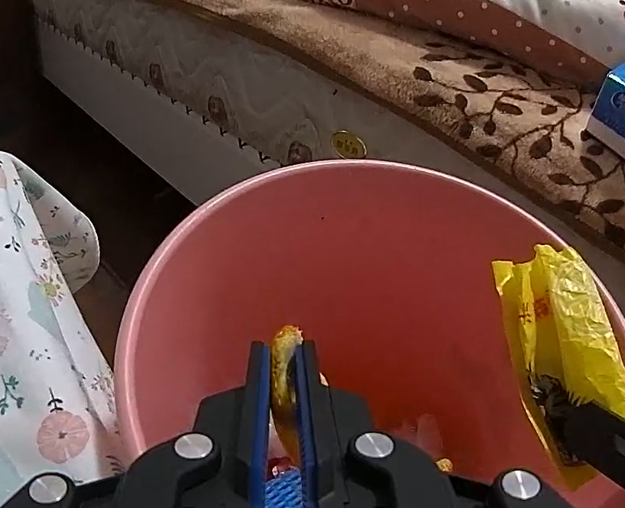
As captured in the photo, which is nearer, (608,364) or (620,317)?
(608,364)

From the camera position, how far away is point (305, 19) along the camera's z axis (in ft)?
1.55

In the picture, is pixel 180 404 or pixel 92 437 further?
pixel 180 404

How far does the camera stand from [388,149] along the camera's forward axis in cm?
47.4

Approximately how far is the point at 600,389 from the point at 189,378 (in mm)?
166

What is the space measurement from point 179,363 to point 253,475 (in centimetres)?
12.2

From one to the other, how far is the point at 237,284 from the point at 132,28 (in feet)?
2.11

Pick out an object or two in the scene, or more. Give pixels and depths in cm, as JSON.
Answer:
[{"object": "big bed", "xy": [441, 11], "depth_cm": 42.4}]

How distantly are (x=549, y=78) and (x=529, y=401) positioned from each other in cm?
39.6

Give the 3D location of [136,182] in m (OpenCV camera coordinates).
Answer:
(-0.393, -0.158, 0.996)

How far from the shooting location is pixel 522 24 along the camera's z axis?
1.289ft

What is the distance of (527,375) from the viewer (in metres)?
0.16

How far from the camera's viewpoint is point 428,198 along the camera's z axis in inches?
9.85

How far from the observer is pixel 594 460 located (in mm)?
124

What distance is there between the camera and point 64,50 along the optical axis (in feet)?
2.94

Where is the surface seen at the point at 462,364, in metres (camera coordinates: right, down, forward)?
(0.100, 0.073, 0.295)

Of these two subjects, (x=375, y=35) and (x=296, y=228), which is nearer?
(x=296, y=228)

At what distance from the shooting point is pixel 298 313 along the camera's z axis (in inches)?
10.92
